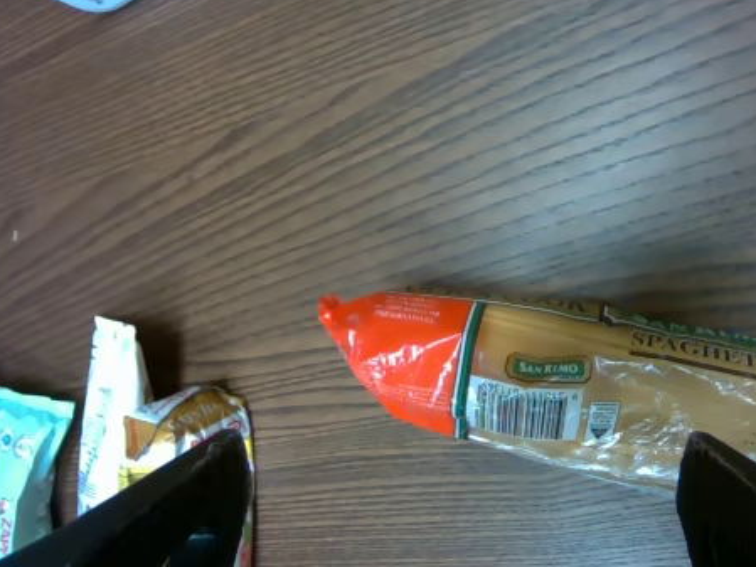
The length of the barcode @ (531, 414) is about 4 centimeters.
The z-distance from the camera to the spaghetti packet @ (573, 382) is 20 centimeters.
